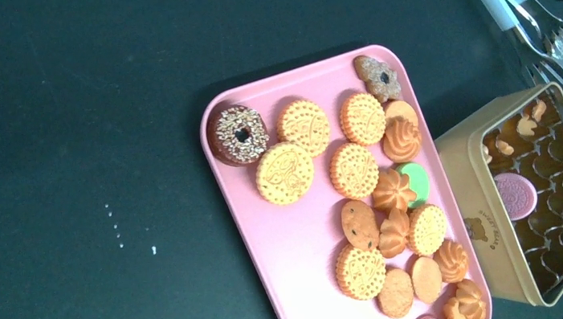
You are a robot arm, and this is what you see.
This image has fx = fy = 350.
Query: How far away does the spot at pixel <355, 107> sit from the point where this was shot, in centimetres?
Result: From the lens, the spot at pixel <355, 107> is about 30.8 cm away.
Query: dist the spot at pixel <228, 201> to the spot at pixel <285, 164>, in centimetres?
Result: The spot at pixel <228, 201> and the spot at pixel <285, 164> sit about 5.0 cm from each other.
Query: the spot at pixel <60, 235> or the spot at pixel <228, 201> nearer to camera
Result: For the spot at pixel <60, 235> versus the spot at pixel <228, 201>, closer to the camera is the spot at pixel <60, 235>.
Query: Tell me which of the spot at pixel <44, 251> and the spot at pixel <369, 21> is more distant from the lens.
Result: Of the spot at pixel <44, 251> and the spot at pixel <369, 21>, the one farther from the camera is the spot at pixel <369, 21>.
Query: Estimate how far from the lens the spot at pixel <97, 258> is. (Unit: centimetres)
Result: The picture puts the spot at pixel <97, 258> at a depth of 20.5 cm.
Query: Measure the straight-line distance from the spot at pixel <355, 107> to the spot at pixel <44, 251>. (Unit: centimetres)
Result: Measured in 3D, the distance from the spot at pixel <355, 107> to the spot at pixel <44, 251> is 25.2 cm.
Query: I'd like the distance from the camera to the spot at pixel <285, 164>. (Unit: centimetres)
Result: In camera coordinates, the spot at pixel <285, 164> has a depth of 25.7 cm.
